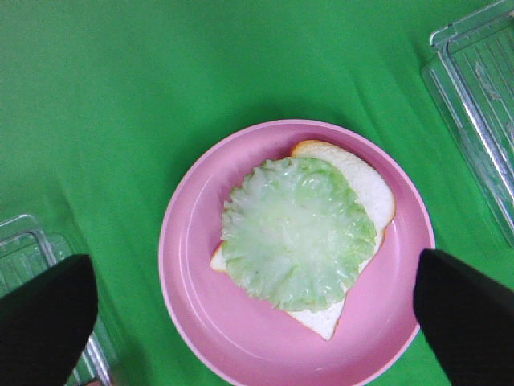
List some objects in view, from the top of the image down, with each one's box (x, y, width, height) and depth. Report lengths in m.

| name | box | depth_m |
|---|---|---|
| clear plastic container | [422, 0, 92, 247] | 0.347 |
| pink plate | [159, 120, 275, 266] | 0.312 |
| white bread slice | [210, 140, 185, 200] | 0.308 |
| green lettuce leaf | [222, 157, 154, 155] | 0.301 |
| clear plastic container | [0, 183, 128, 203] | 0.271 |

